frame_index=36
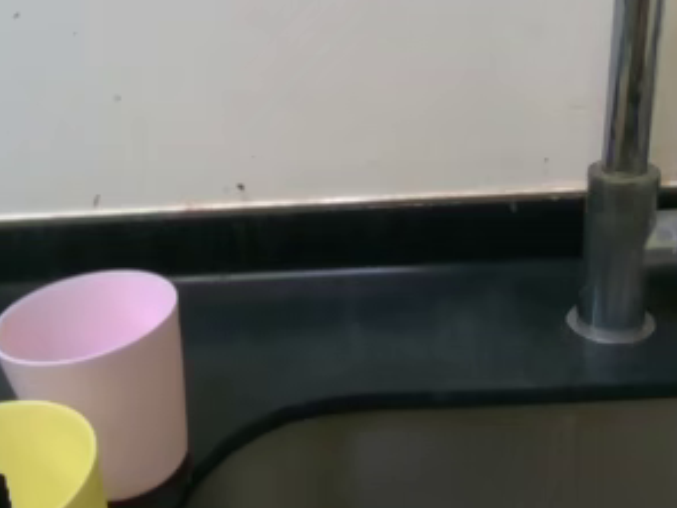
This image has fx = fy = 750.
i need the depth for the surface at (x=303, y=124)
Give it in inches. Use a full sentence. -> Looking through the camera, the surface at (x=303, y=124) is about 20.1 inches away.
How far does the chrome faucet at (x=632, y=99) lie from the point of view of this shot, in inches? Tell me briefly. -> The chrome faucet at (x=632, y=99) sits 14.1 inches from the camera.
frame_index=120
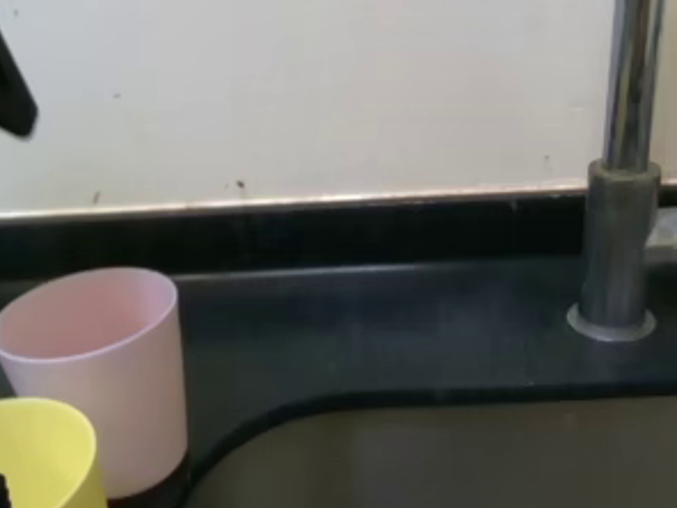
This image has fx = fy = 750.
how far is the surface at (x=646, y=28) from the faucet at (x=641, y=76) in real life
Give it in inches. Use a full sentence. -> The surface at (x=646, y=28) lies at a distance from the faucet at (x=641, y=76) of about 0.9 inches.
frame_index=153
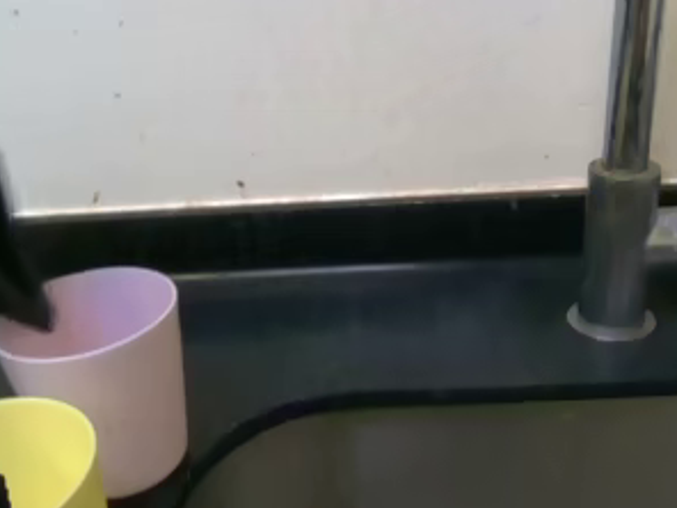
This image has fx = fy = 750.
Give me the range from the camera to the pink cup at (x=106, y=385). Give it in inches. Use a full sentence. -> The distance from the camera to the pink cup at (x=106, y=385) is 12.1 inches.
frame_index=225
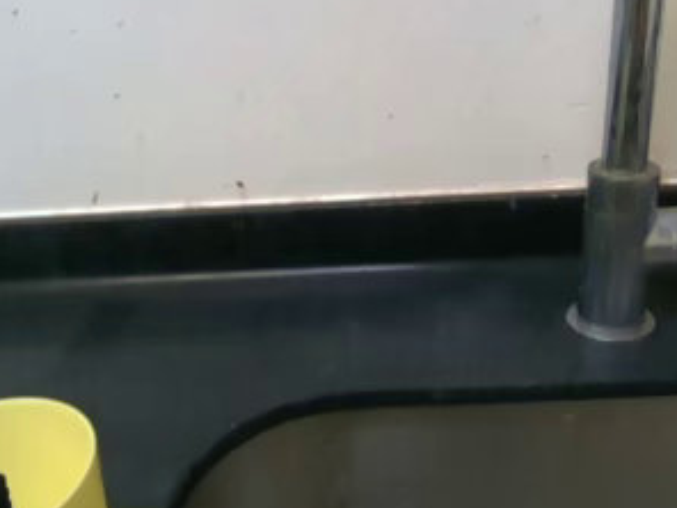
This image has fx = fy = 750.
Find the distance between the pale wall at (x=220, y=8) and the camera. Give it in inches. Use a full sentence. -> The camera sees the pale wall at (x=220, y=8) at a depth of 19.1 inches.
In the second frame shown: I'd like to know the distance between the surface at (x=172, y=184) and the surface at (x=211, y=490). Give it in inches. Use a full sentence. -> The surface at (x=172, y=184) and the surface at (x=211, y=490) are 10.4 inches apart.
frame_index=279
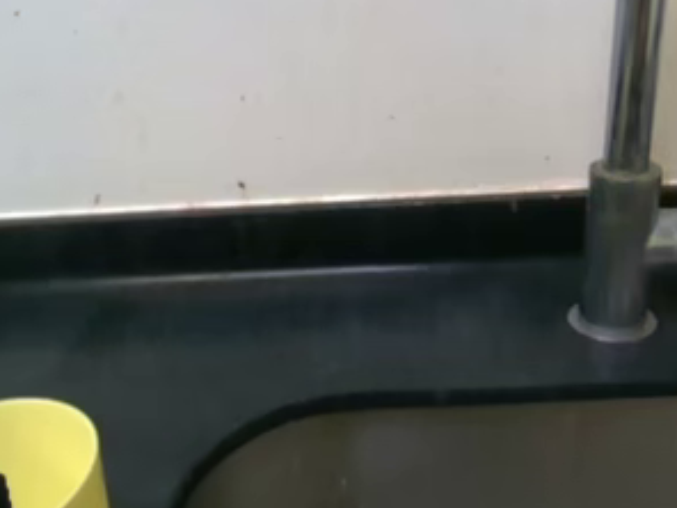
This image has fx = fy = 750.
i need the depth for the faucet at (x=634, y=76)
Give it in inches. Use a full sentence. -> The camera sees the faucet at (x=634, y=76) at a depth of 13.9 inches.
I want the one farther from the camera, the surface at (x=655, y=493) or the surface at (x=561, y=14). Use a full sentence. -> Between the surface at (x=655, y=493) and the surface at (x=561, y=14), the more distant from the lens is the surface at (x=561, y=14).
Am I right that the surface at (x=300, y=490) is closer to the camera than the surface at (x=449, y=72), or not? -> Yep.
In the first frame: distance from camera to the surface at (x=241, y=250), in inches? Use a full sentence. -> The surface at (x=241, y=250) has a depth from the camera of 20.2 inches.
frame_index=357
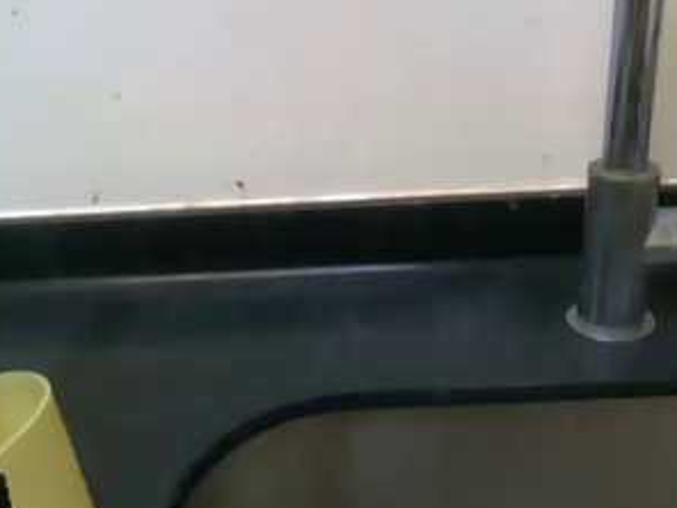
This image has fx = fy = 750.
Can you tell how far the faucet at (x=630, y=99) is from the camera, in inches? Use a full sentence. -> Measured from the camera, the faucet at (x=630, y=99) is 14.0 inches away.
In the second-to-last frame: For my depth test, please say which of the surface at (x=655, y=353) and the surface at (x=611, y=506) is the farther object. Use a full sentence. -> Ranking the surface at (x=655, y=353) and the surface at (x=611, y=506) by depth, the farther comes out as the surface at (x=655, y=353).
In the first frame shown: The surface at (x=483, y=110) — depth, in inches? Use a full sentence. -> The camera is separated from the surface at (x=483, y=110) by 19.5 inches.
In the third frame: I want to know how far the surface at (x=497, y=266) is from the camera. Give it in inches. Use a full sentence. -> The estimated depth of the surface at (x=497, y=266) from the camera is 17.3 inches.
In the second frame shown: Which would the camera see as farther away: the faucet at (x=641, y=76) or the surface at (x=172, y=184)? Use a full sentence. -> Of the two, the faucet at (x=641, y=76) and the surface at (x=172, y=184), the farther is the surface at (x=172, y=184).
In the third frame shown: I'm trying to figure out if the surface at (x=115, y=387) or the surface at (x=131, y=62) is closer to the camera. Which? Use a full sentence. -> In the comparison between the surface at (x=115, y=387) and the surface at (x=131, y=62), the closer to the camera is the surface at (x=115, y=387).
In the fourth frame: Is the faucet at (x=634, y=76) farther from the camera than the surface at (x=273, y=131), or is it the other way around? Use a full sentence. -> Depth comparison of the faucet at (x=634, y=76) and the surface at (x=273, y=131): the farther is the surface at (x=273, y=131).
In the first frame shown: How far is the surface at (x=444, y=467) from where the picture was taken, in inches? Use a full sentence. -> The camera is separated from the surface at (x=444, y=467) by 12.6 inches.
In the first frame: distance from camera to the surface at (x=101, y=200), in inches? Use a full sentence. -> By my estimate, the surface at (x=101, y=200) is 21.4 inches from the camera.
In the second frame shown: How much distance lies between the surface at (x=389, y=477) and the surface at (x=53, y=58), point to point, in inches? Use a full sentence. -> The direct distance between the surface at (x=389, y=477) and the surface at (x=53, y=58) works out to 14.2 inches.
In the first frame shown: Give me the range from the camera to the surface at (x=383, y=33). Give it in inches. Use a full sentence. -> In camera coordinates, the surface at (x=383, y=33) has a depth of 19.0 inches.
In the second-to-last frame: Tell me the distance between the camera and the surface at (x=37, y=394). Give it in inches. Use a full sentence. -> From where the picture was taken, the surface at (x=37, y=394) is about 15.3 inches away.
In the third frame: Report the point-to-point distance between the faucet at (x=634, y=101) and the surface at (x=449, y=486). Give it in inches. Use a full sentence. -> Going straight from the faucet at (x=634, y=101) to the surface at (x=449, y=486) covers 7.9 inches.
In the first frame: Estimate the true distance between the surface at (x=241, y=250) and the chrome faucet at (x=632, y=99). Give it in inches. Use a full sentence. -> The 3D distance between the surface at (x=241, y=250) and the chrome faucet at (x=632, y=99) comes to 10.6 inches.
